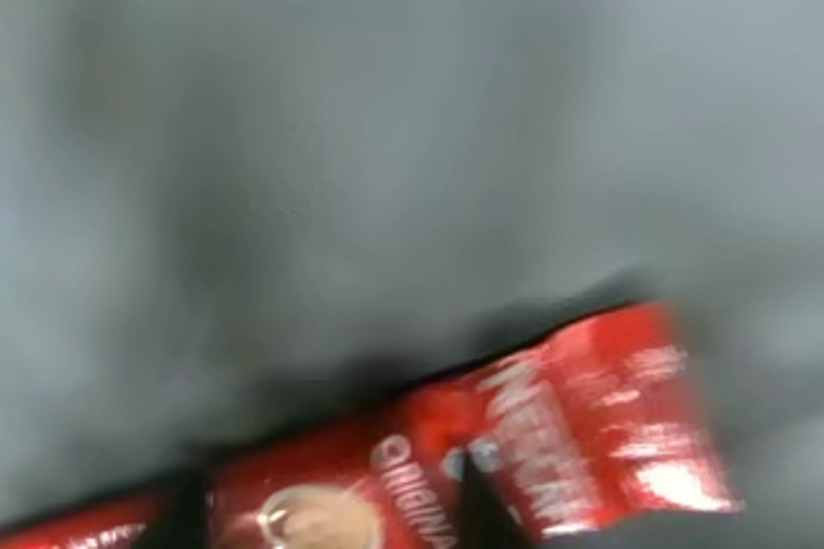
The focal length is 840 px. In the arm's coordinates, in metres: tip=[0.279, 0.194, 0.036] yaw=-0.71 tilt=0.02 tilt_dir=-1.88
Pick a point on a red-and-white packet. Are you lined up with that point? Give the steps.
Red-and-white packet: pixel (568, 416)
Where the gripper would land: (331, 385)
Offset right in the image ≈ 0.029 m
Offset up in the image ≈ 0.000 m
Image right, in the arm's axes = (cos(yaw), sin(yaw)) = (cos(-0.71), sin(-0.71)) = (0.758, -0.652)
Image up, in the arm's axes = (-sin(yaw), cos(yaw)) = (0.652, 0.758)
Move = offset right × image right + offset up × image up = 0.029 × (0.758, -0.652) + 0.000 × (0.652, 0.758) = (0.022, -0.019) m
New position = tip + move = (0.279, 0.194) + (0.022, -0.019) = (0.301, 0.175) m
Distance to move = √(0.022² + (-0.019)²) = 0.029 m
Lined up (within 0.02 m)? 0.029 ≥ 0.02, so no
